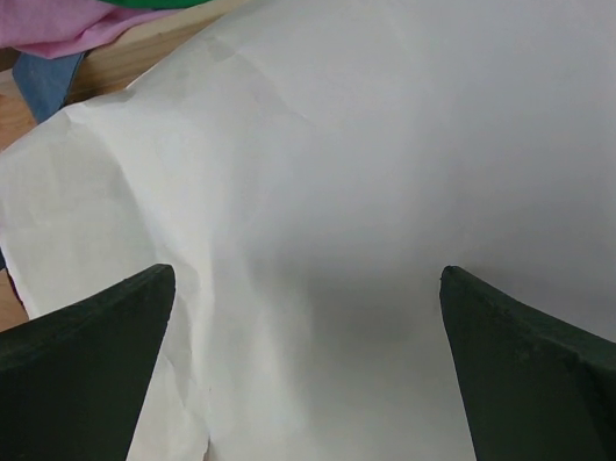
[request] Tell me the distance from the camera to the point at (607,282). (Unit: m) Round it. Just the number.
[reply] 0.15
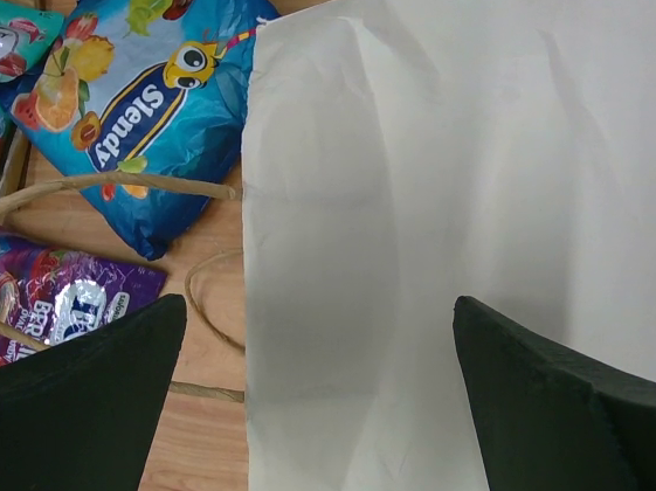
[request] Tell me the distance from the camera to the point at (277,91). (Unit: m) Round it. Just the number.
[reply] 0.18
